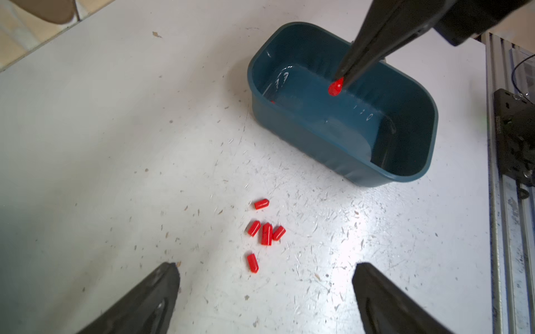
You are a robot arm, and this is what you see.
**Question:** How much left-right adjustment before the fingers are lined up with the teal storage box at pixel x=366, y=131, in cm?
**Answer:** Right 16.0 cm

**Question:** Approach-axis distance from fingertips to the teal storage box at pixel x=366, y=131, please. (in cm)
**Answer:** 22.7 cm

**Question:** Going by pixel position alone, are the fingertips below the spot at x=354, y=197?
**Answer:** Yes

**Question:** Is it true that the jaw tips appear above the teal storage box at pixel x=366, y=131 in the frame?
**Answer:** No

